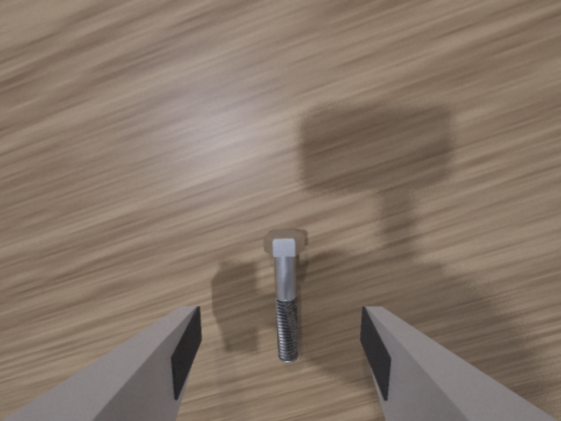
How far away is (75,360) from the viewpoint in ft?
0.509

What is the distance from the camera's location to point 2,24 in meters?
0.122

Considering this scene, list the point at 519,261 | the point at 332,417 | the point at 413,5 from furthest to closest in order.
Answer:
the point at 332,417 > the point at 519,261 > the point at 413,5

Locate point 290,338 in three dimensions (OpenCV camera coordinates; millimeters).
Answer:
(5, 58, 137)

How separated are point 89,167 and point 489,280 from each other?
0.623ft

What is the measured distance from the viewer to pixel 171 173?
0.438ft

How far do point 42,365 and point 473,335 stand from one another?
0.219 m

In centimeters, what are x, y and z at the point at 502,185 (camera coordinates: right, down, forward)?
(9.7, -1.1, 13.3)

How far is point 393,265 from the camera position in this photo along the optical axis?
141 mm

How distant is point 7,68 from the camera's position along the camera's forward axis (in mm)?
125

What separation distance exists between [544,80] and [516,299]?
0.321ft

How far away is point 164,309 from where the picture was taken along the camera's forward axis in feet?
0.486

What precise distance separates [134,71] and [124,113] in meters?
0.018

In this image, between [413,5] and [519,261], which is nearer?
[413,5]

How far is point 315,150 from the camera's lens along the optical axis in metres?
0.131

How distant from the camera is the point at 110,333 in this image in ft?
0.497
